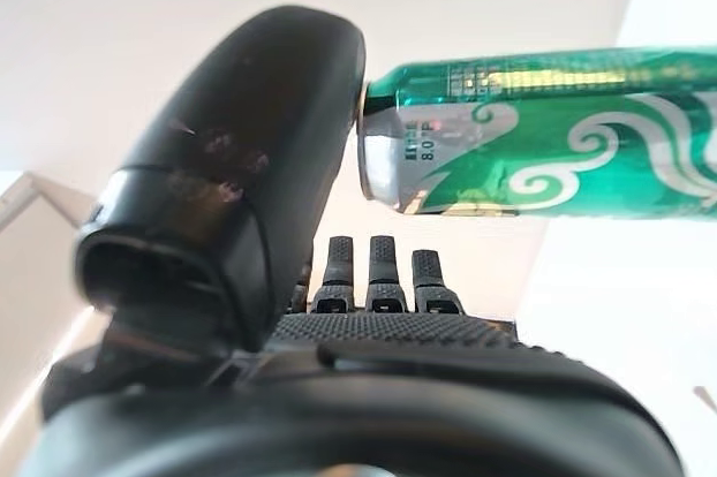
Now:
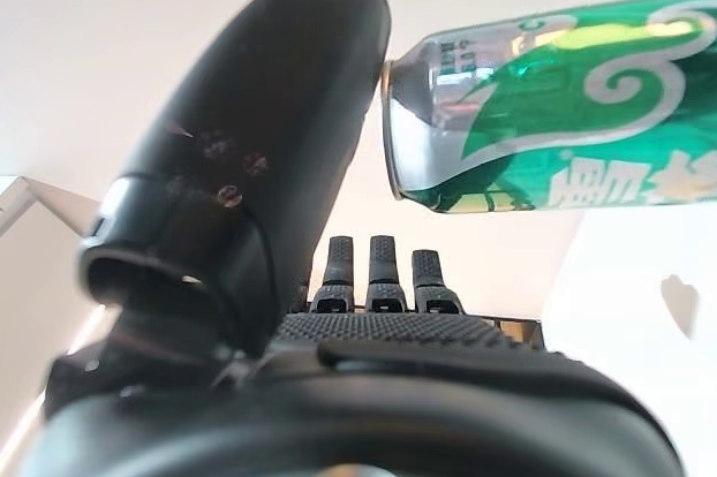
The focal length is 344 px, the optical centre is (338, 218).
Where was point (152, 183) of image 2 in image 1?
on the gripper
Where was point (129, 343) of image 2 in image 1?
on the gripper
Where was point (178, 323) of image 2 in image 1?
on the gripper
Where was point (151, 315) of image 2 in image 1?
on the gripper
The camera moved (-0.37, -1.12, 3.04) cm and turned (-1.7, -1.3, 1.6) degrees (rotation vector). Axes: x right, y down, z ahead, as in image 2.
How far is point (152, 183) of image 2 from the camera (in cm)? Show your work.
In image 1: it moves with the camera, so can't triangulate
Depth ≈ 4.9 cm
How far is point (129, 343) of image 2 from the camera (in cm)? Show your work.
In image 1: it moves with the camera, so can't triangulate
Depth ≈ 4.9 cm
